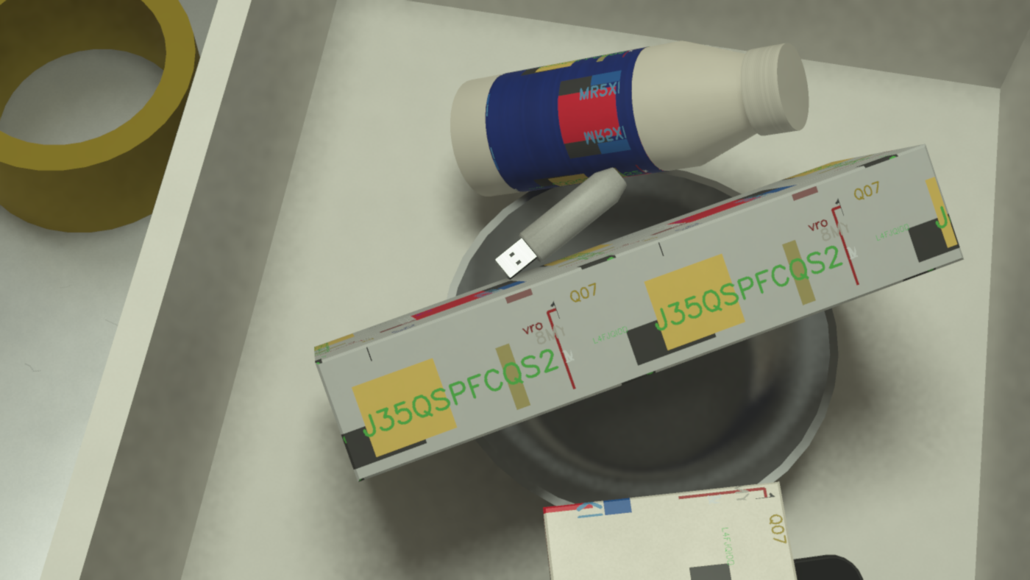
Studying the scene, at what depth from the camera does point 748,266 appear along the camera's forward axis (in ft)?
1.665

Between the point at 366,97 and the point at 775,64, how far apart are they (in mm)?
194

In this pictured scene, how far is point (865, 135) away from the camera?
681 millimetres

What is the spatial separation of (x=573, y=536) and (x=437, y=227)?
0.601 ft

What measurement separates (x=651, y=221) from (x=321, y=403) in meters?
0.143

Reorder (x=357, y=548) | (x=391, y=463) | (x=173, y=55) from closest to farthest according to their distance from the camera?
(x=391, y=463)
(x=357, y=548)
(x=173, y=55)

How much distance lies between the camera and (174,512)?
1.876 feet

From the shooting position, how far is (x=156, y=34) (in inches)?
26.29

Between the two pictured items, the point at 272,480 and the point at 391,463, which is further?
the point at 272,480

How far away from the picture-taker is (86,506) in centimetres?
48.5

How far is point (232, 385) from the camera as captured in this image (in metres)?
0.629

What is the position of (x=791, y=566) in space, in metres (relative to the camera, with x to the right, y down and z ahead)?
(0.084, 0.083, 0.508)

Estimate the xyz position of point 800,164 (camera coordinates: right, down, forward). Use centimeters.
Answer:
(11.4, -5.0, 67.5)

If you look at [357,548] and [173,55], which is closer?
[357,548]

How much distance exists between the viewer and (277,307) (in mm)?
644

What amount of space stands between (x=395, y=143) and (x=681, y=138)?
0.147 meters

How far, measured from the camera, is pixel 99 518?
0.486 m
